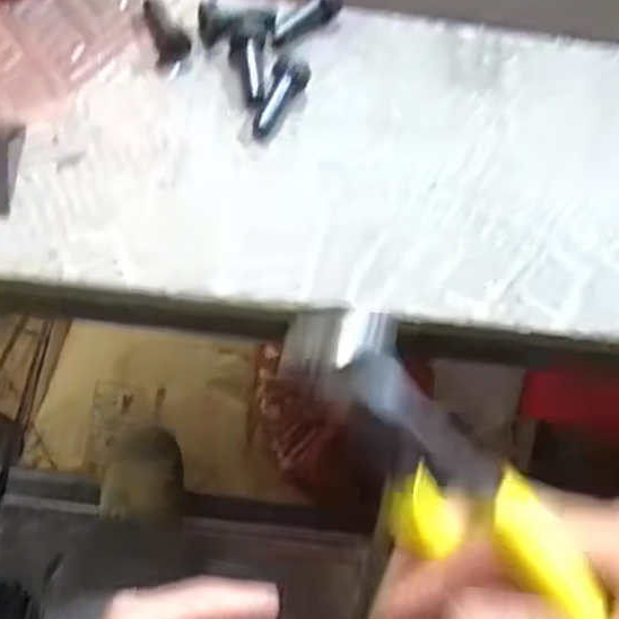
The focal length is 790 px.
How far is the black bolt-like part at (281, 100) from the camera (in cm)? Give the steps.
Endpoints: (294, 57), (260, 142)
Real size ≈ 4.3 cm
Size in the image = sqrt((294 - 260)^2 + (142 - 57)^2) = 92 px
Distance = focal length * real size / size in the image = 790 * 4.3 / 92 = 36.9 cm
